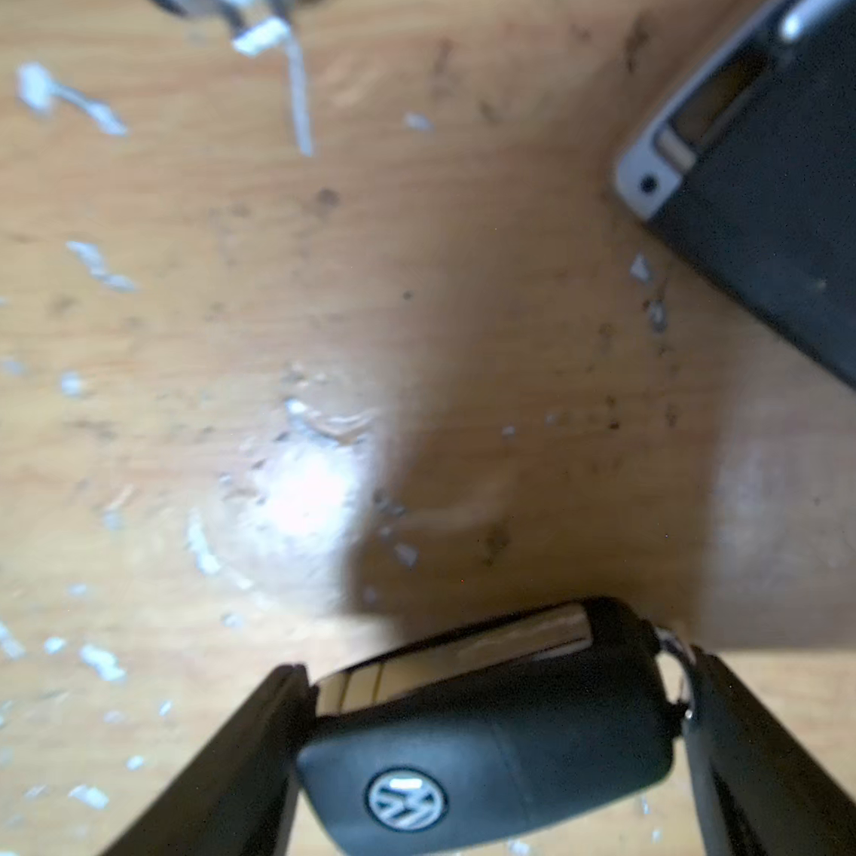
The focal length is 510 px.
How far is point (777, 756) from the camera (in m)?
0.071
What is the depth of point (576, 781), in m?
0.079
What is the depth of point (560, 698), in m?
0.077
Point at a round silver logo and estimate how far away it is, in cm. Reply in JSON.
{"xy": [404, 794], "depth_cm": 8.1}
